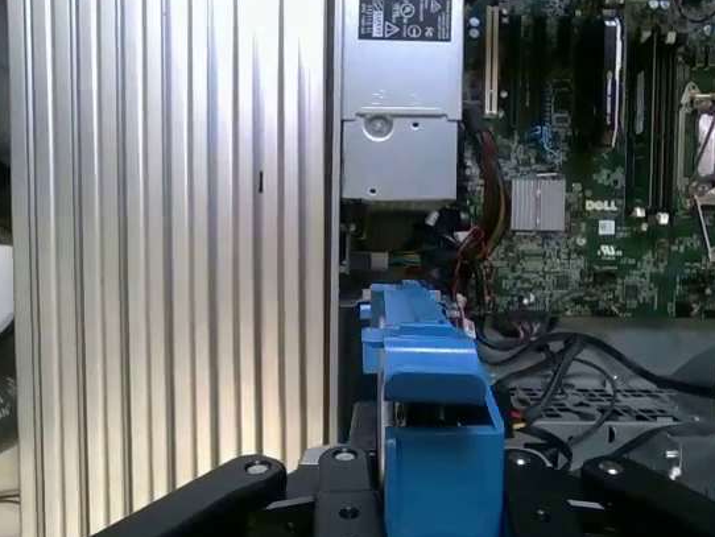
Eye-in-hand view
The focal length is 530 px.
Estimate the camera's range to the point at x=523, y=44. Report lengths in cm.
The estimated depth of the point at x=523, y=44 from the camera is 41.6 cm.
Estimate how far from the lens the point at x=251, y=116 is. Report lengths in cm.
In camera coordinates, the point at x=251, y=116 has a depth of 45.1 cm.
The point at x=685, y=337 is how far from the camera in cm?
Measured from the camera, the point at x=685, y=337 is 43.8 cm away.
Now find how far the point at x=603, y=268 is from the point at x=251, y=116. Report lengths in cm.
distance from the point at x=251, y=116 to the point at x=603, y=268 is roughly 32.4 cm
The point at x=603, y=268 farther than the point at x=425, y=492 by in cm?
The range offset of the point at x=603, y=268 beyond the point at x=425, y=492 is 32.6 cm.
